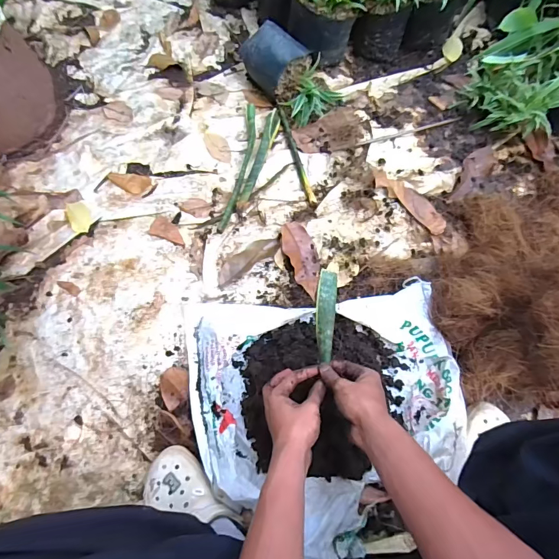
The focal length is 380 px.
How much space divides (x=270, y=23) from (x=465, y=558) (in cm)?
93.5

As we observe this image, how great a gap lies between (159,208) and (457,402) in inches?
25.17

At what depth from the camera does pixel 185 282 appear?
71.8cm

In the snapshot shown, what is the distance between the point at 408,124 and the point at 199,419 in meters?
0.750

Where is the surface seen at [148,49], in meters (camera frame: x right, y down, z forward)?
(-0.309, -0.541, 0.904)

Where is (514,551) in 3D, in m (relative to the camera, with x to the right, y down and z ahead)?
(0.182, 0.211, 0.298)

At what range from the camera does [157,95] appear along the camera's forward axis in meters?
0.854

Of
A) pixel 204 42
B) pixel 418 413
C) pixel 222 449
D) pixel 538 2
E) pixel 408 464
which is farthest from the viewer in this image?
pixel 204 42

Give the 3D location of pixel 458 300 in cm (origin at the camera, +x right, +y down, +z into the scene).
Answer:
(28.7, 3.4, 61.5)

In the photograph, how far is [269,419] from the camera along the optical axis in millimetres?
501

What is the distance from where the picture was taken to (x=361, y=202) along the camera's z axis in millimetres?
783

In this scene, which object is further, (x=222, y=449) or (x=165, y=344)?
(x=165, y=344)

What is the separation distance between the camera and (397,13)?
81.8 cm

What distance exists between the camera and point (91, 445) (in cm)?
63.4

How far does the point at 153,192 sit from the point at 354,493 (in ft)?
2.121

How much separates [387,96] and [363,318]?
1.795 feet

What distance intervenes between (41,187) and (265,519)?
0.750 m

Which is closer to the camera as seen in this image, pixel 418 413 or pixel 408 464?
pixel 408 464

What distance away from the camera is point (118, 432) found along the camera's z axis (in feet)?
2.110

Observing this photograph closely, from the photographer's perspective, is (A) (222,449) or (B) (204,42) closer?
(A) (222,449)

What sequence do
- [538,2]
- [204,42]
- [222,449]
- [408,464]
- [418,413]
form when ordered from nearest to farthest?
[408,464] → [222,449] → [418,413] → [538,2] → [204,42]

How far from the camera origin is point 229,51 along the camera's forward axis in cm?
91.3

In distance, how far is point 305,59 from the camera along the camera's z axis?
2.677 ft
